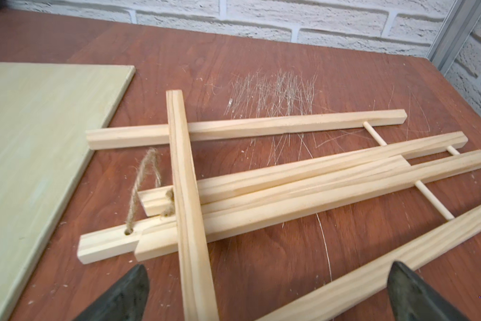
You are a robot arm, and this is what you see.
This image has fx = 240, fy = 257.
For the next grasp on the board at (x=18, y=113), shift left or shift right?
left

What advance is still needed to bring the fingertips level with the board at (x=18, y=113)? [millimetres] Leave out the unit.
163

